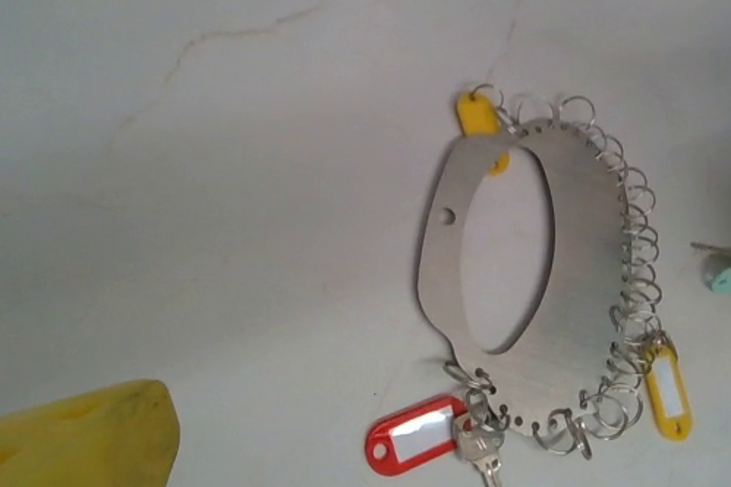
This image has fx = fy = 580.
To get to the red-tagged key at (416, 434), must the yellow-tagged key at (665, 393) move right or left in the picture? Left.
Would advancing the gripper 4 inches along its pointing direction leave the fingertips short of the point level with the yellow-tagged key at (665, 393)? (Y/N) Y.
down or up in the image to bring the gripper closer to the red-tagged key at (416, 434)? Down.
